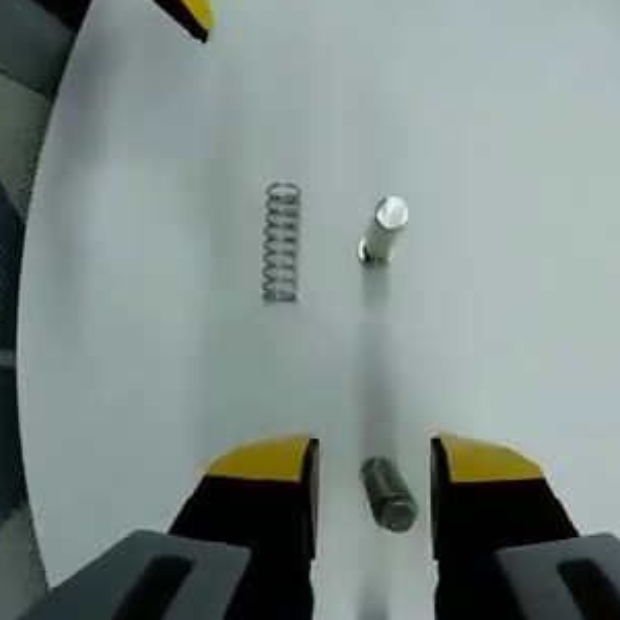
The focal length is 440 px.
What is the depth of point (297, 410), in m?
0.18
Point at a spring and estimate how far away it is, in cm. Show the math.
Pixel: (281, 196)
Edge pixels: (279, 302), (283, 184)
Apparent span = sqrt((283 - 279)**2 + (302 - 184)**2) = 118 px
Physical span ~ 5.6 cm
Depth = focal length * physical span / apparent span = 440 * 5.6 / 118 = 20.9 cm
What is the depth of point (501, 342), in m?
0.20
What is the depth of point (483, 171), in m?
0.22
